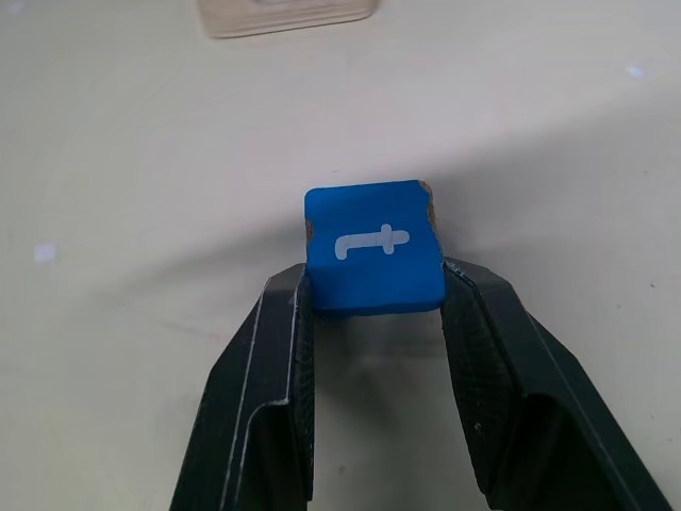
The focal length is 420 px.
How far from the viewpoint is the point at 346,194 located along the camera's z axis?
11.1 centimetres

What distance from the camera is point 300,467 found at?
0.217 ft

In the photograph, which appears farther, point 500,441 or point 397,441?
point 397,441

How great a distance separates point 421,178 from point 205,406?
0.088m

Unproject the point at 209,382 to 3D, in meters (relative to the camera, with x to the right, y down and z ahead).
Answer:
(-0.019, 0.019, 0.063)

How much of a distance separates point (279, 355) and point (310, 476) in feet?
0.073

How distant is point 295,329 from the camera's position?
7.0 centimetres

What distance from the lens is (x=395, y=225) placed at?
0.099m

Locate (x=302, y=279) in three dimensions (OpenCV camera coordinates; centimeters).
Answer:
(-0.7, 0.5, 8.7)

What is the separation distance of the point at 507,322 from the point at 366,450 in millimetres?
43

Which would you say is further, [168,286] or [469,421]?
[168,286]

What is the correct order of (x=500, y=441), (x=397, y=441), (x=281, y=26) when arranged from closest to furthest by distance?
(x=500, y=441) < (x=397, y=441) < (x=281, y=26)

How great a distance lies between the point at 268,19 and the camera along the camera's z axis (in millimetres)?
155

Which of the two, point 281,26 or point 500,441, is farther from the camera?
point 281,26

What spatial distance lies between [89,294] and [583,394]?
4.44 inches

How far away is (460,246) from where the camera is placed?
0.113 meters

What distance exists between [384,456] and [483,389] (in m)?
0.032

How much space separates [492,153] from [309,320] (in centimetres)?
8.0

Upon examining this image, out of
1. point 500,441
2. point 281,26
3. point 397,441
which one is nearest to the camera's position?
point 500,441

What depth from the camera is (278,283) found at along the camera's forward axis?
0.084 metres

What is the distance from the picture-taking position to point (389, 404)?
0.314ft

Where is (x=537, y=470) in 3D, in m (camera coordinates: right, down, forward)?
(0.030, 0.032, 0.061)

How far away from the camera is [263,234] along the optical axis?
11.6cm
